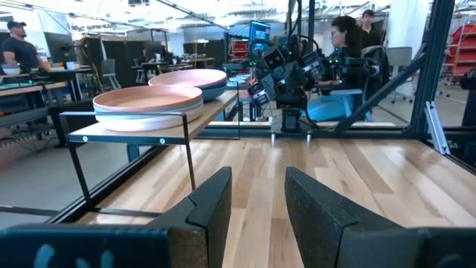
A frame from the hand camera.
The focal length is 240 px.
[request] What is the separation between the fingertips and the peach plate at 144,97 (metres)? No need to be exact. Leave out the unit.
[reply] 0.44
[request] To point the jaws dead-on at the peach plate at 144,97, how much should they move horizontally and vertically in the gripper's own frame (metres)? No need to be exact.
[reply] 0.21 left; 0.04 down
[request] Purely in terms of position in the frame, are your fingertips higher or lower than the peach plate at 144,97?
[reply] lower
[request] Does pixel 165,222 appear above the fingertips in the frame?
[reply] no
